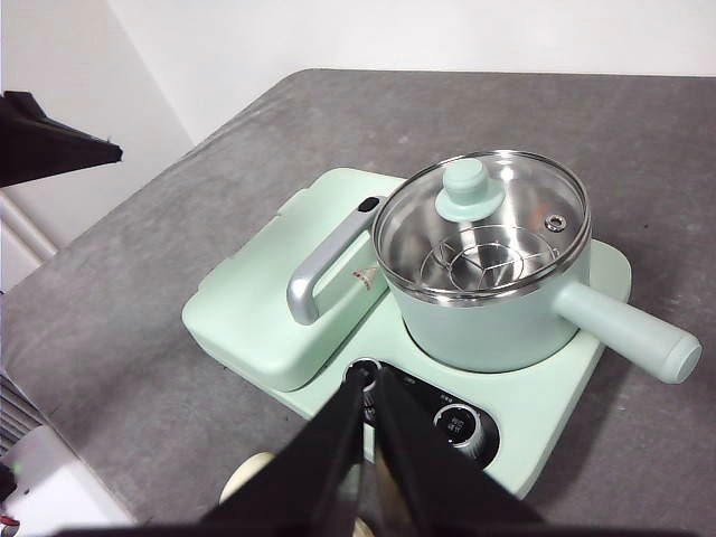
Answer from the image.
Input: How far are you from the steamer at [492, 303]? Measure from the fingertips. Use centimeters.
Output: 21.8cm.
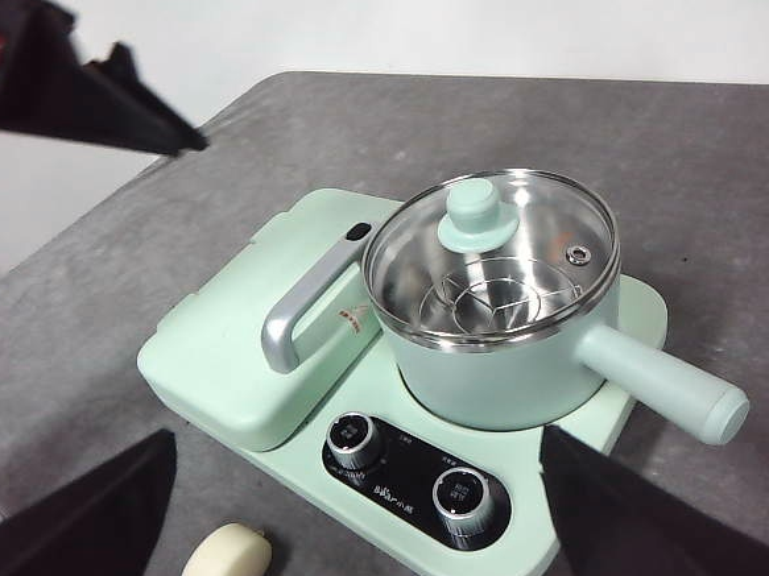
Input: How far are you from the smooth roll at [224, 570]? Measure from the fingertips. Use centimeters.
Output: 31.1cm.
